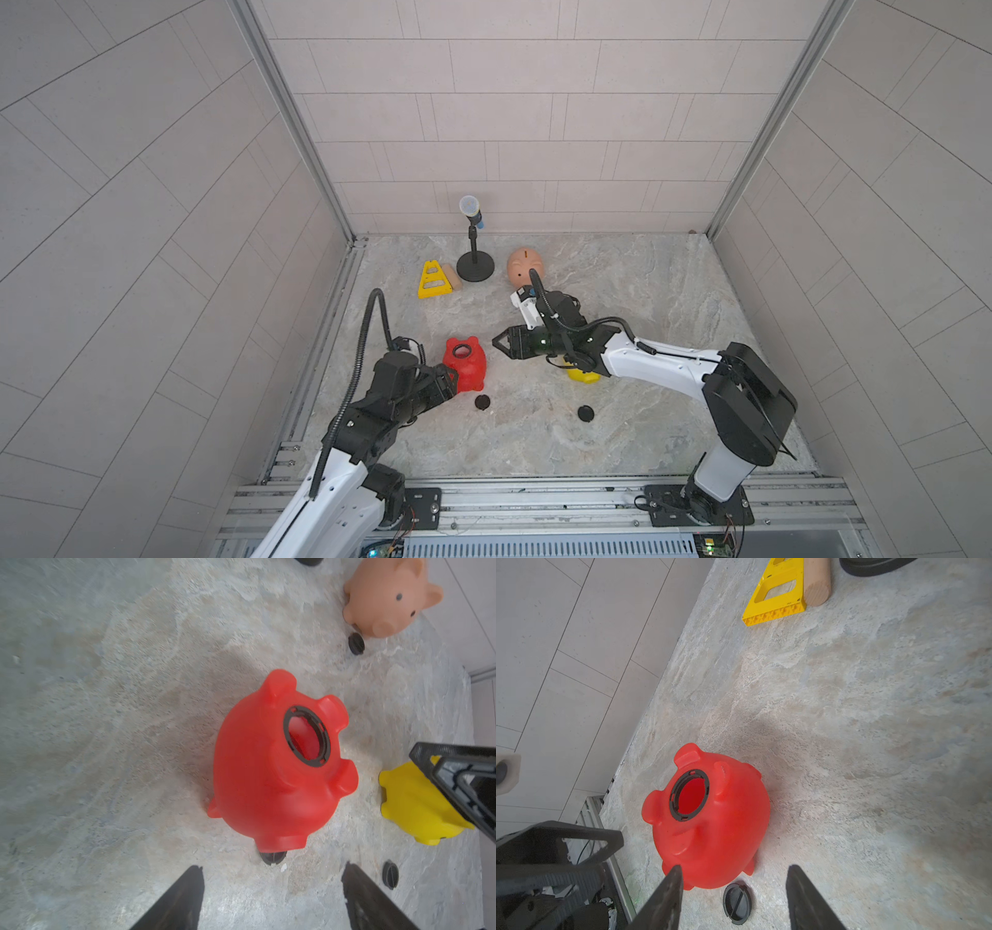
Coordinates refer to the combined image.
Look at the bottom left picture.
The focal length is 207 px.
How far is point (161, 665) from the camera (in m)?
0.178
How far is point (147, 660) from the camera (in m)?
0.173
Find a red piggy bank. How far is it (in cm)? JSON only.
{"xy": [269, 777], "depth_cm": 11.1}
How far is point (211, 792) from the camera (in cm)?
18.9
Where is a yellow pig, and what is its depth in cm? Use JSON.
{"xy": [415, 809], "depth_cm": 28.9}
